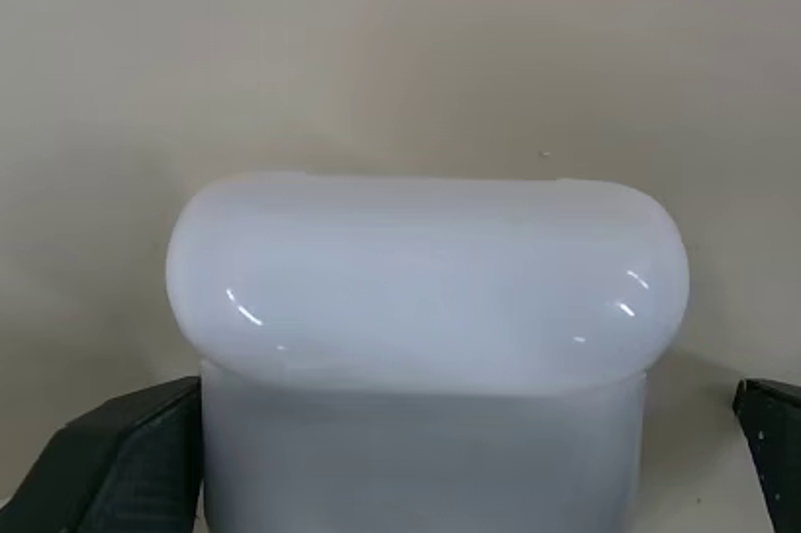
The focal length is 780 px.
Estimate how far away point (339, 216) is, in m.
0.073
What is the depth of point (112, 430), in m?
0.073
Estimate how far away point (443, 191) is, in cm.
7.6
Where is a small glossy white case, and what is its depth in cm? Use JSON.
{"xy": [425, 394], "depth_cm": 7.9}
